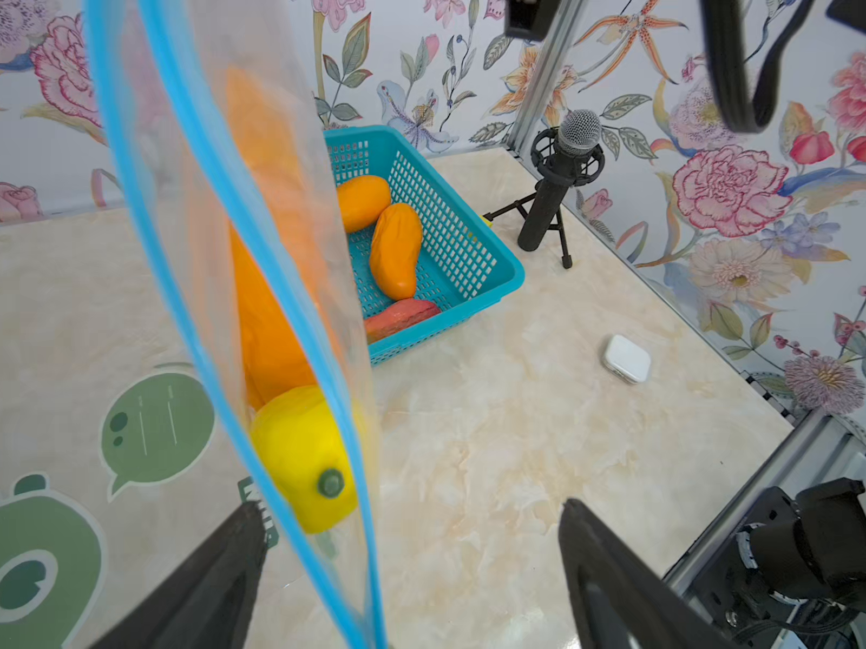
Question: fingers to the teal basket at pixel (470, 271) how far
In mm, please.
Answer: 438

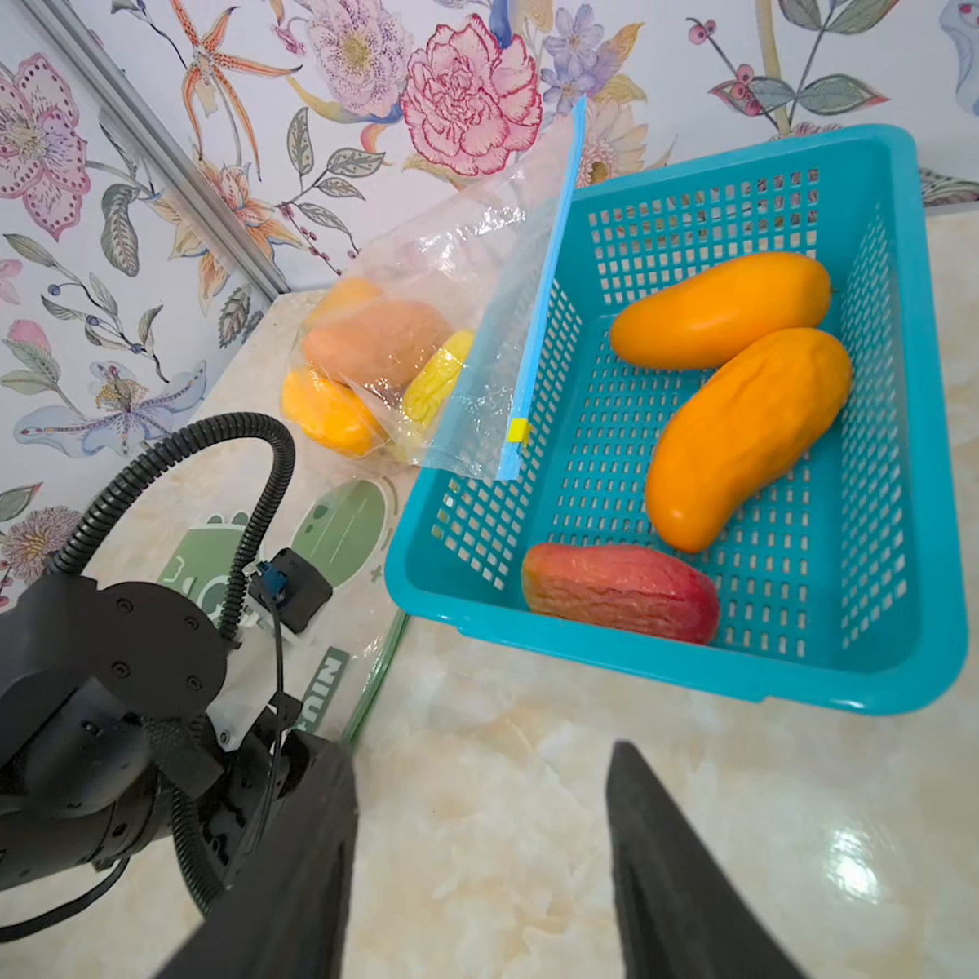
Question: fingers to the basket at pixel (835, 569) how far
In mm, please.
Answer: 293

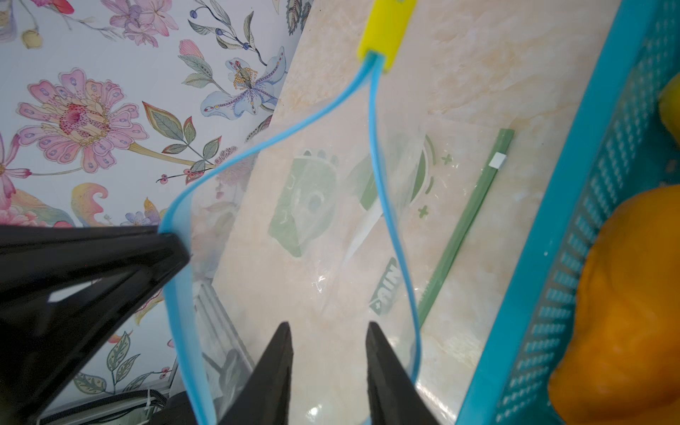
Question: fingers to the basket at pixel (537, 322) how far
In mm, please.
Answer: 122

